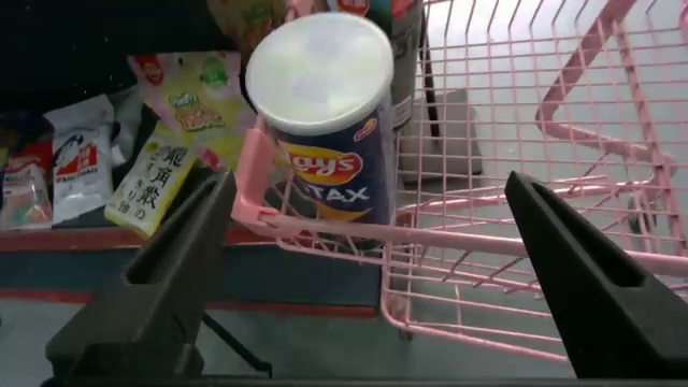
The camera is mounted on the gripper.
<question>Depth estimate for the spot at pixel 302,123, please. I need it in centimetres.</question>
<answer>approximately 15.1 cm</answer>
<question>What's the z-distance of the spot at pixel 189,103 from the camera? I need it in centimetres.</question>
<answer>approximately 42.1 cm</answer>
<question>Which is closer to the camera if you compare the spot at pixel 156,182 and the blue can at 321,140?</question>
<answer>the blue can at 321,140</answer>
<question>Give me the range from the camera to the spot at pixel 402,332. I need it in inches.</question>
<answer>approximately 32.6 in</answer>
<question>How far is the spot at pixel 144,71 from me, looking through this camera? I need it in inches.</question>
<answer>approximately 17.0 in</answer>
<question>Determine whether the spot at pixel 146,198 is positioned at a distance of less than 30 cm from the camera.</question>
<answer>no</answer>
